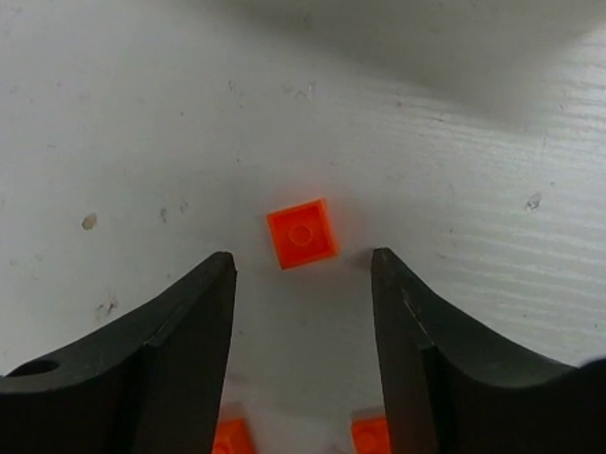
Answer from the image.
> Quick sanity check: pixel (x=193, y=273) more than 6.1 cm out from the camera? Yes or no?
yes
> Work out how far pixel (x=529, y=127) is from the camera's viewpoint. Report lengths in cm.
Its depth is about 14.2 cm.
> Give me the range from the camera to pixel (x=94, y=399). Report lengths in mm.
That's 59 mm.
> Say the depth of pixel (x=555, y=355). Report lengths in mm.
Looks like 147 mm.
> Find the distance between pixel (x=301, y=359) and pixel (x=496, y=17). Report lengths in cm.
It's about 10.9 cm.
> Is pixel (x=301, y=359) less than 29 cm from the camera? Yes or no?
yes
